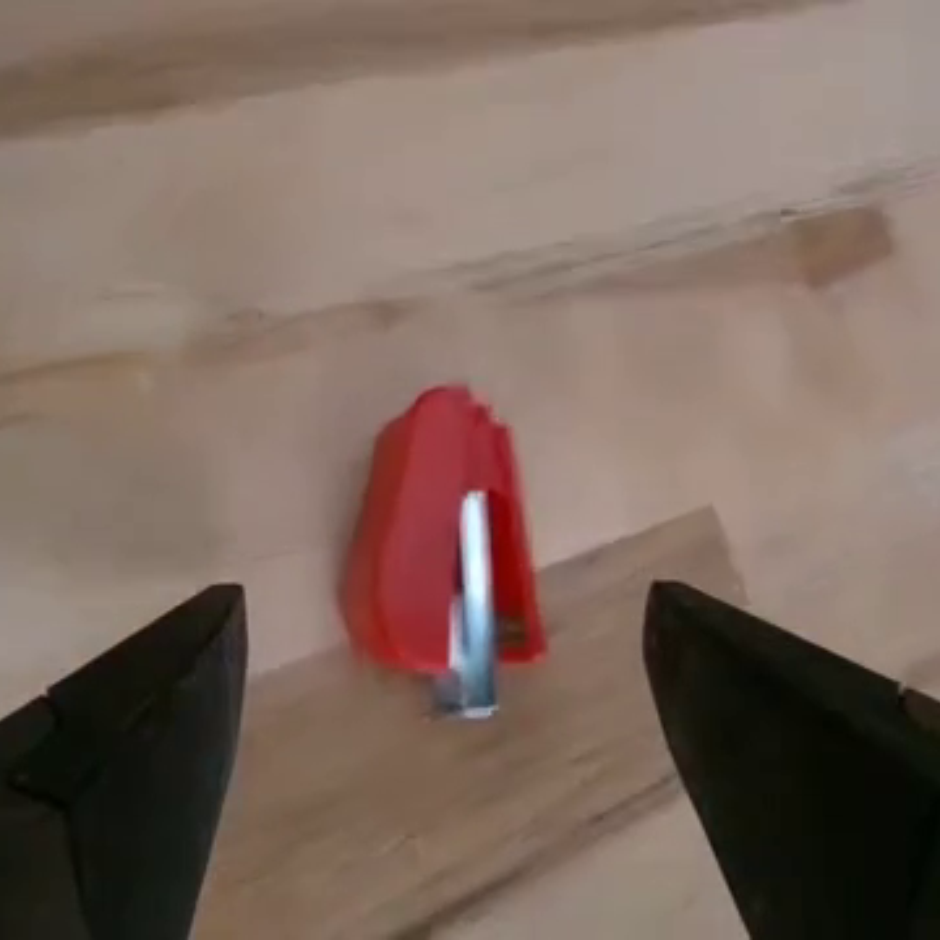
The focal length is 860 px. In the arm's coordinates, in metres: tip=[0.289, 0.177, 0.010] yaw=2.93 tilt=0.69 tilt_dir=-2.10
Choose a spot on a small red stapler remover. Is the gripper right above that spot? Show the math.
Small red stapler remover: pixel (437, 554)
Where the gripper would land: (447, 623)
Error right in the image ≈ -0.001 m
Error up in the image ≈ 0.009 m
Image right, in the arm's axes = (cos(yaw), sin(yaw)) = (cos(2.93), sin(2.93)) = (-0.978, 0.210)
Image up, in the arm's axes = (-sin(yaw), cos(yaw)) = (-0.210, -0.978)
Move = error right × image right + error up × image up = -0.001 × (-0.978, 0.210) + 0.009 × (-0.210, -0.978) = (-0.001, -0.009) m
New position = tip + move = (0.289, 0.177) + (-0.001, -0.009) = (0.288, 0.168) m
Distance to move = √((-0.001)² + (-0.009)²) = 0.009 m
Lined up (within 0.02 m)? 0.009 < 0.02, so yes
